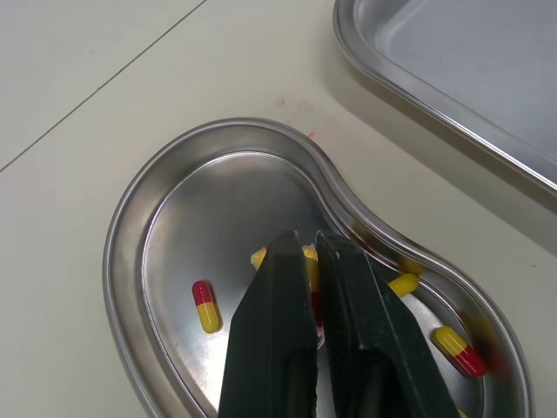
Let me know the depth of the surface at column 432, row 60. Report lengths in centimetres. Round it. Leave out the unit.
18

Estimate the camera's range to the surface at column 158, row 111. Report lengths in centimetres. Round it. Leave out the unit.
21

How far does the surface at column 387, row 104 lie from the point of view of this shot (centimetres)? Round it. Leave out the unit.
18

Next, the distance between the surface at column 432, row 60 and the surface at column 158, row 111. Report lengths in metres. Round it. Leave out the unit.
0.16

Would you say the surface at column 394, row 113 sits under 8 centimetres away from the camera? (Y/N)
N

